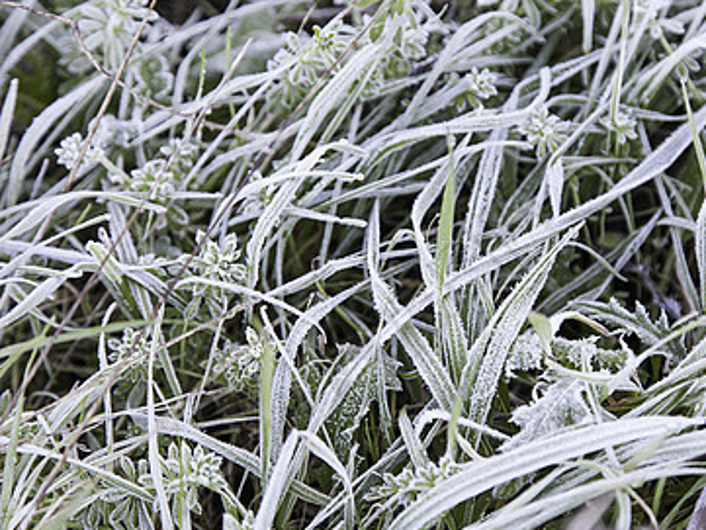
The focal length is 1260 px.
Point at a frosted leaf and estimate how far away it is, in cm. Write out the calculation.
Pixel: (360, 397)
Endpoints: (335, 450), (382, 353)
Span in the image = √((382 - 335)² + (450 - 353)²) = 108 px
Physical span ≈ 3.8 cm
Distance = focal length · physical span / span in the image = 1260 · 3.8 / 108 = 44.3 cm
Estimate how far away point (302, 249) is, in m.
0.515
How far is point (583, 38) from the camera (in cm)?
53.7
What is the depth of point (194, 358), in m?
0.486
